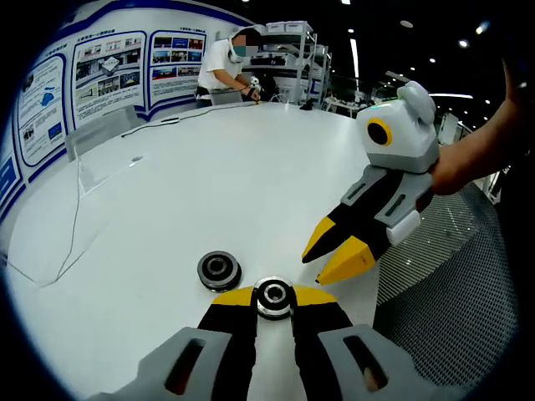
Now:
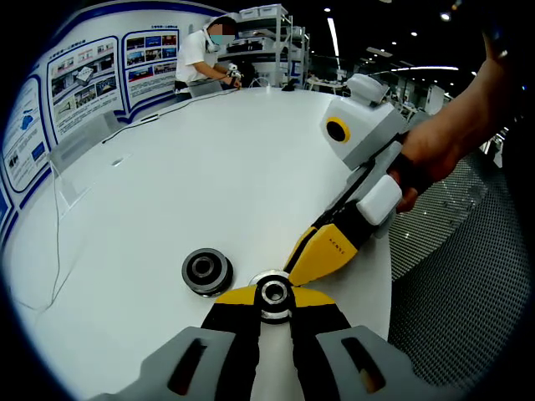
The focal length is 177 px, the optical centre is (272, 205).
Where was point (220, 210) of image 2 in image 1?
[234, 218]
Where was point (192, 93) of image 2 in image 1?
[213, 100]
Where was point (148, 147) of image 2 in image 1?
[168, 149]
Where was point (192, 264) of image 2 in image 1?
[208, 262]
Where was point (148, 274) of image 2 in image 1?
[162, 266]
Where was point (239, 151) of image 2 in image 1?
[255, 166]
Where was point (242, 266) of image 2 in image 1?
[249, 270]
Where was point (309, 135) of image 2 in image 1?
[322, 158]
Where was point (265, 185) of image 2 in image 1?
[277, 201]
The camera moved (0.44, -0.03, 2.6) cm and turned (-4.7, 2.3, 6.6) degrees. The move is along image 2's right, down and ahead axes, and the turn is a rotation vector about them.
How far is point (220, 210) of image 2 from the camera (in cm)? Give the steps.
In image 1: (234, 218)
Lens distortion: small
Without the rotation = (234, 218) rotated by (4.7, -2.3, -6.6) degrees = (228, 208)
Shift in x = 228 - 220 = 8 px, too small to triangulate
Depth by eye ≈ 20.9 cm
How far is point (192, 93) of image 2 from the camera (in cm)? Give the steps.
In image 1: (213, 100)
Lens distortion: too large to triangulate
Depth by eye ≈ 117.5 cm
